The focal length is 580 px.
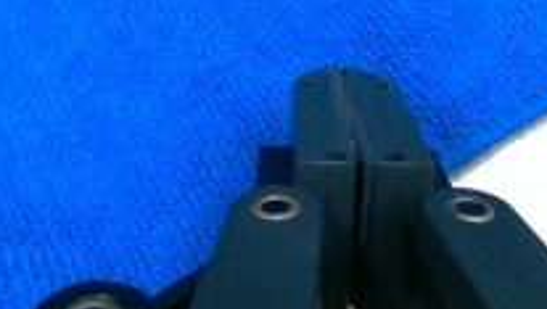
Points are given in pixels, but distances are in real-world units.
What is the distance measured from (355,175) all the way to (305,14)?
5.5cm

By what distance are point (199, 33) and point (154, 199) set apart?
3.9 centimetres

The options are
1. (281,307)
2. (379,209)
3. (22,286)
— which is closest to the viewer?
(281,307)

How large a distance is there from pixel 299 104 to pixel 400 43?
36 millimetres

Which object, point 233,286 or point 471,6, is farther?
point 471,6

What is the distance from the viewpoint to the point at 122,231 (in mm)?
104

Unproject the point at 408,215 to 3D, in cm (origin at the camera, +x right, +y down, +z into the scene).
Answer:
(1.8, 0.8, 7.6)

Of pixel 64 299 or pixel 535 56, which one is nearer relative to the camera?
pixel 64 299

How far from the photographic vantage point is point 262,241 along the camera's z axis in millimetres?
66

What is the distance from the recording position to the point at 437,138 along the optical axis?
0.105m

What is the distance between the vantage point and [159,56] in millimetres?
122

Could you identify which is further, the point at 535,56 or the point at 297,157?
the point at 535,56

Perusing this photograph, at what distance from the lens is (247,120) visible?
0.112 m

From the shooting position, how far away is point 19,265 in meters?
0.103

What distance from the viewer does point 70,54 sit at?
12.6 centimetres

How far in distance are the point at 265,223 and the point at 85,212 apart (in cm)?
5.0

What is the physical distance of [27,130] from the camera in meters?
0.117

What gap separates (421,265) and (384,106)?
26 millimetres

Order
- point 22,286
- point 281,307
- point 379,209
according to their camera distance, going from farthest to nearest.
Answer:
point 22,286 > point 379,209 > point 281,307

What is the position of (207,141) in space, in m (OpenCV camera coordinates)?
(-0.012, -0.003, 0.111)

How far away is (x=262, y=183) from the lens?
0.278ft

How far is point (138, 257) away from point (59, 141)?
0.100 feet

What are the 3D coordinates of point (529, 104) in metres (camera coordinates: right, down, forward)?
(0.048, -0.009, 0.105)
